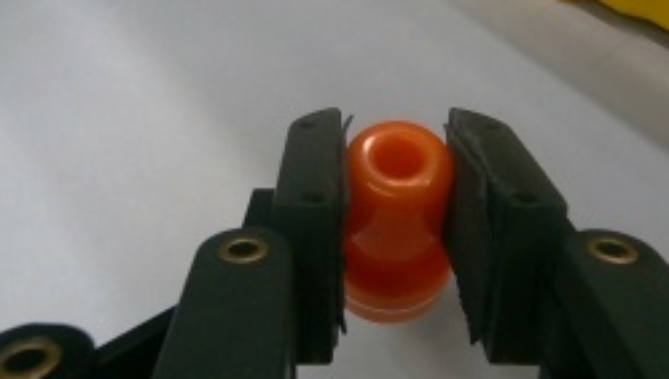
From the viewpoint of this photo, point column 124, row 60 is 7.9 inches away.
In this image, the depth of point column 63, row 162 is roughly 6.8 inches.
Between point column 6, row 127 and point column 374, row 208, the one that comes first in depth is point column 374, row 208.
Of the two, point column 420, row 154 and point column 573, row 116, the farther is point column 573, row 116.
